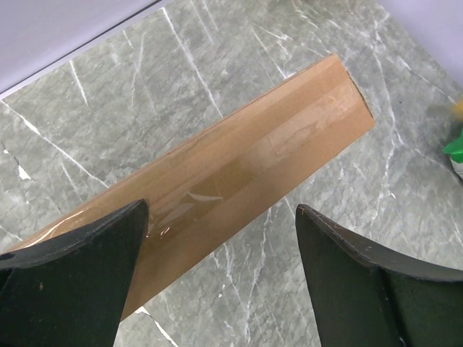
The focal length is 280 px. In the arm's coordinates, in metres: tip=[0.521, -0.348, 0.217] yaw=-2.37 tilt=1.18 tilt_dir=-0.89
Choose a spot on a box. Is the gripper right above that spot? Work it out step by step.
Box: pixel (239, 174)
Spot straight below the gripper: (216, 211)
Offset right in the picture ≈ 0.012 m
Offset up in the picture ≈ 0.023 m
Picture right, in the arm's axes = (cos(yaw), sin(yaw)) = (cos(-2.37), sin(-2.37)) = (-0.717, -0.697)
Picture up, in the arm's axes = (-sin(yaw), cos(yaw)) = (0.697, -0.717)
Move = offset right × picture right + offset up × picture up = 0.012 × (-0.717, -0.697) + 0.023 × (0.697, -0.717) = (0.007, -0.025) m
Goal = tip + move = (0.521, -0.348) + (0.007, -0.025) = (0.528, -0.373) m
Length of the move = √(0.007² + (-0.025)²) = 0.026 m
Lined up (within 0.02 m)? 0.026 ≥ 0.02, so no
